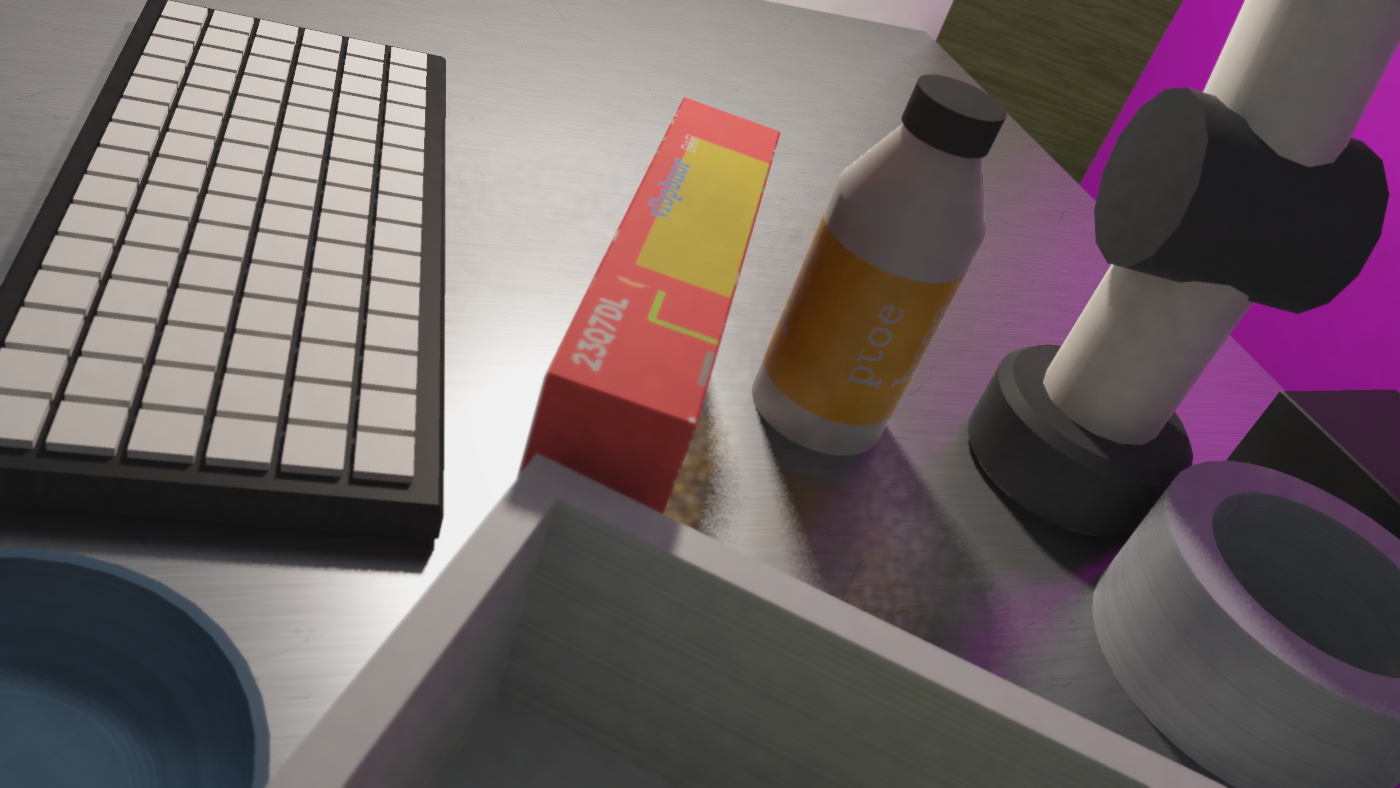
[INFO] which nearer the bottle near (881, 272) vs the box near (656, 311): The box.
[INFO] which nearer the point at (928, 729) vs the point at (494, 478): The point at (928, 729).
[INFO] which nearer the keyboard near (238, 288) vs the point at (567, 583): The point at (567, 583).
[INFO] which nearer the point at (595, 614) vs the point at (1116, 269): The point at (595, 614).
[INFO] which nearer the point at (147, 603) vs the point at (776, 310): The point at (147, 603).
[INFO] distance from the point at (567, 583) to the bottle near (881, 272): 0.16 meters.
